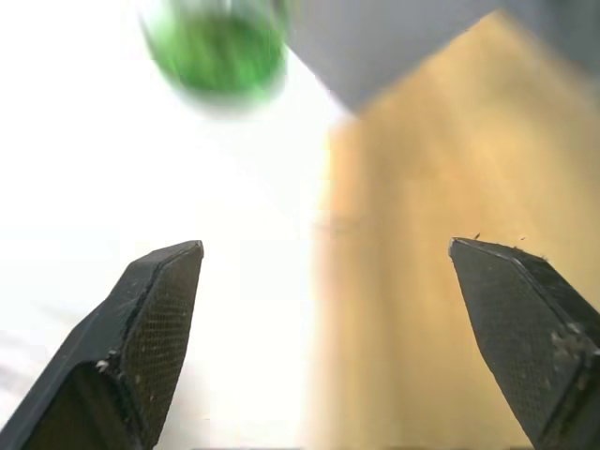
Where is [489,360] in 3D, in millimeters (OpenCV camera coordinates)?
(43, 31, 85)

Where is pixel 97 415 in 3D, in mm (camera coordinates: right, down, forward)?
(-33, 31, 59)

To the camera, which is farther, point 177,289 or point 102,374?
point 177,289

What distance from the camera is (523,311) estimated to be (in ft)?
0.232

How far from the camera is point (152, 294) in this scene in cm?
6.9

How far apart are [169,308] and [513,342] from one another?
71 millimetres

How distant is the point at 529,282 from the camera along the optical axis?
0.228ft

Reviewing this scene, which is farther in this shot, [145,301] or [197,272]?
[197,272]

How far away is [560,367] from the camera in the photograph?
0.061 metres

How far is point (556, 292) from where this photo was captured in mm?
66

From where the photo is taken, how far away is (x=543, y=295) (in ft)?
0.216

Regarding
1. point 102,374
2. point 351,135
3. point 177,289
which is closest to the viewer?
point 102,374

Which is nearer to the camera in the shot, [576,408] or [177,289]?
[576,408]

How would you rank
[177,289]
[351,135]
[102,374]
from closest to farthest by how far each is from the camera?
[102,374] → [177,289] → [351,135]

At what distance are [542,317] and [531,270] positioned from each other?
0.034 feet

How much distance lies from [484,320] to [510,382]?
1.5 cm

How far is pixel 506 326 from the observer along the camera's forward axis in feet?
0.252

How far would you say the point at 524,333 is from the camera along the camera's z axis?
0.070m

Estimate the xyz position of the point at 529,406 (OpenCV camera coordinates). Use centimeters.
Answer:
(4.3, 3.4, 6.9)

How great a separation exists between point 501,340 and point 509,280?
0.046 ft

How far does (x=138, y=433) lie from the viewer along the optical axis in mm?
64
